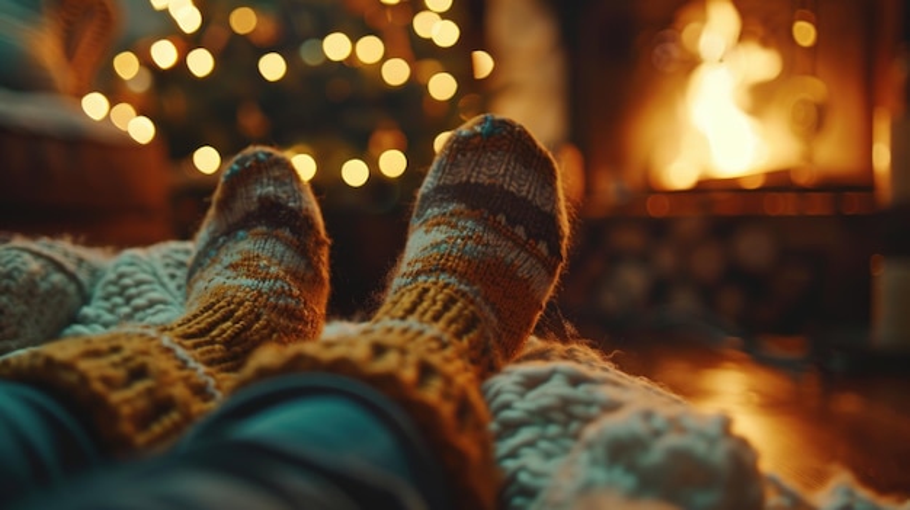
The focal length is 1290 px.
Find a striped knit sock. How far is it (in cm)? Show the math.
Pixel: (258, 265)
Opposite edges: (231, 369), (281, 157)
Apparent span = √((281 - 231)² + (369 - 157)²) = 218 px
Actual span ≈ 20.0 cm
Distance = focal length · actual span / apparent span = 1290 · 20.0 / 218 = 118.3 cm
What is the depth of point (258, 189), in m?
1.27
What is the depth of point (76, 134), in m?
1.54
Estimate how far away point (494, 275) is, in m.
1.10
